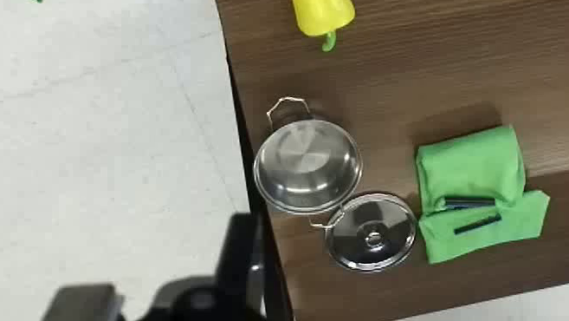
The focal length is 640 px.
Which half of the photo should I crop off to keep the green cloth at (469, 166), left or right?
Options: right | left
left

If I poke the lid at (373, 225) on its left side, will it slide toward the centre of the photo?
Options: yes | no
no

